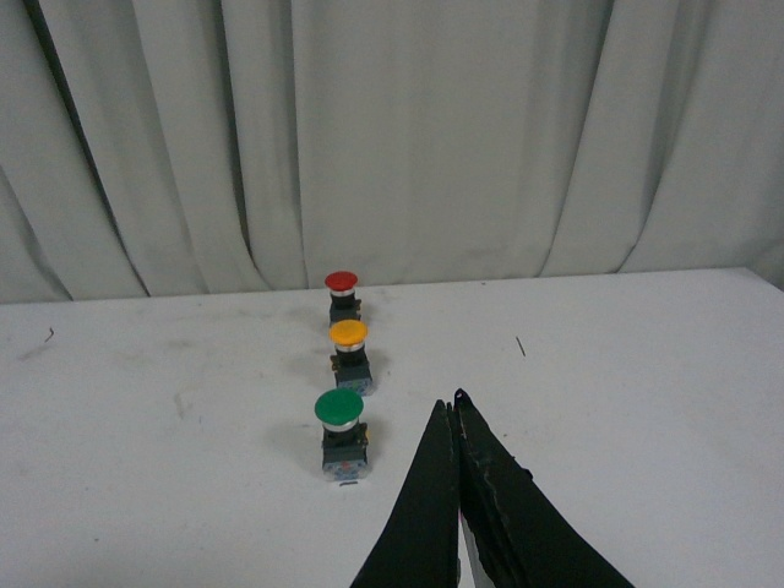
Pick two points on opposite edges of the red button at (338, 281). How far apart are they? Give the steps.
Actual span ≈ 3.7 cm
Opposite edges: (325, 281), (357, 281)
Span in pixels = 357 − 325 = 32 px
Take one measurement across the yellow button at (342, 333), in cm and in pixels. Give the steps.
Actual span ≈ 3.5 cm
Opposite edges: (330, 333), (366, 333)
Span in pixels = 366 − 330 = 36 px
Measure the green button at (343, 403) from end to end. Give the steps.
Actual span ≈ 3.6 cm
Opposite edges: (318, 416), (360, 396)
Span in pixels = √((360 − 318)² + (416 − 396)²) = 47 px
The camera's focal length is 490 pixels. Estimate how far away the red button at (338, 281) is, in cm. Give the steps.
Depth = focal length × actual span / span in pixels = 490 × 3.7 / 32 = 56.7 cm
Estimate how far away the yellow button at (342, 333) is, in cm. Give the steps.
Depth = focal length × actual span / span in pixels = 490 × 3.5 / 36 = 47.6 cm
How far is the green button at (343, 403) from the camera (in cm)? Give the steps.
Depth = focal length × actual span / span in pixels = 490 × 3.6 / 47 = 37.5 cm
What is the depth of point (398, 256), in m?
0.675
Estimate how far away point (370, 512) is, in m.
0.383
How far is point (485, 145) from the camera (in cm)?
58.2
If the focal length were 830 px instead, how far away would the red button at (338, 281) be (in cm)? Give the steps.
Depth = focal length × actual span / span in pixels = 830 × 3.7 / 32 = 96.0 cm
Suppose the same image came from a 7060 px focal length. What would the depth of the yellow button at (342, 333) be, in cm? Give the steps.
Depth = focal length × actual span / span in pixels = 7060 × 3.5 / 36 = 686.4 cm
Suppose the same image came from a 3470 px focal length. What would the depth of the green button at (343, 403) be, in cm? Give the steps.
Depth = focal length × actual span / span in pixels = 3470 × 3.6 / 47 = 265.8 cm
